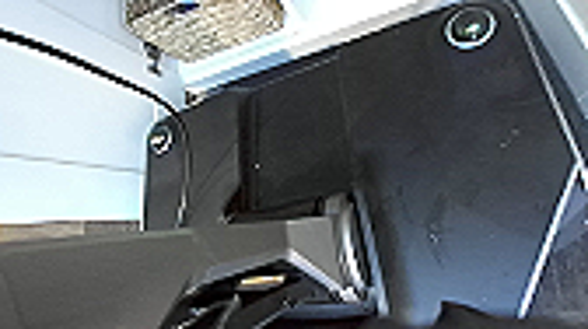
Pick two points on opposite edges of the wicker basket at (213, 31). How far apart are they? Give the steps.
Real size ≈ 33.2 cm
Opposite edges: (131, 31), (278, 31)
Apparent size = 278 − 131 = 147 px
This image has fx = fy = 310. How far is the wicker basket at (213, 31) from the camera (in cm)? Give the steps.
Depth = focal length × real size ÷ apparent size = 310 × 33.2 ÷ 147 = 70.0 cm
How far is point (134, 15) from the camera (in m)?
0.683
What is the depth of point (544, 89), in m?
0.342
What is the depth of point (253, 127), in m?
0.556
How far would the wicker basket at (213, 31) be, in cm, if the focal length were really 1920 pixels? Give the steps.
Depth = focal length × real size ÷ apparent size = 1920 × 33.2 ÷ 147 = 433.6 cm
